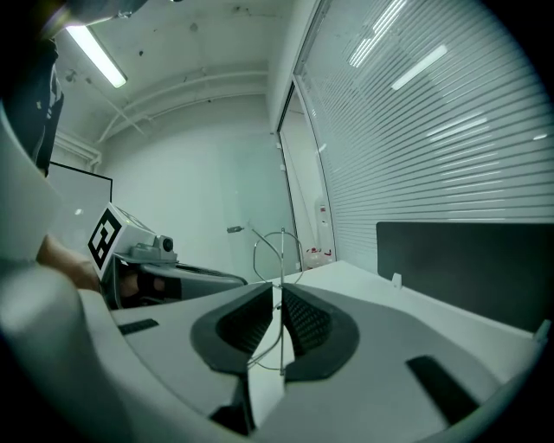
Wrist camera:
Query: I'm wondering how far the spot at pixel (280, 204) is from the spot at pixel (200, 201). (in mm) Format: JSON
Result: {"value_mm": 1060}
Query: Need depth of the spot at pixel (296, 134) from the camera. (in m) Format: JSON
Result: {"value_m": 1.977}
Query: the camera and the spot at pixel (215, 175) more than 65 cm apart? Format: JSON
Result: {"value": true}
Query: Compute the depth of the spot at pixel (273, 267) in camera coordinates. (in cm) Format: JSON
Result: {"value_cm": 165.8}
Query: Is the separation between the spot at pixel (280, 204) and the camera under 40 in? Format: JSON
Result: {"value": false}
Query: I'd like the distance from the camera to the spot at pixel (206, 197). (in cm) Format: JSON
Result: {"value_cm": 158.3}
